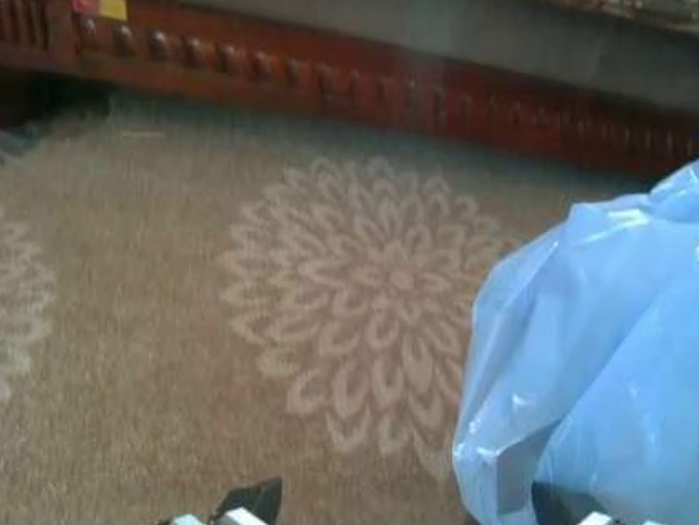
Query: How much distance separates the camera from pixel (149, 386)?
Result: Around 520 millimeters
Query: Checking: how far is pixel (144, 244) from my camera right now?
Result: Around 643 millimeters
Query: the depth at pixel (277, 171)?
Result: Around 787 millimeters
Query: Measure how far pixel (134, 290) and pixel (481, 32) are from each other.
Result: Around 491 millimeters
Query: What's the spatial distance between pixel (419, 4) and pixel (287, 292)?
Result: Around 318 millimeters
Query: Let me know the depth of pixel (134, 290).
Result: Around 595 millimeters
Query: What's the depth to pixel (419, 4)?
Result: Around 693 millimeters
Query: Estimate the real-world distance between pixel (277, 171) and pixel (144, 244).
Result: Around 213 millimeters
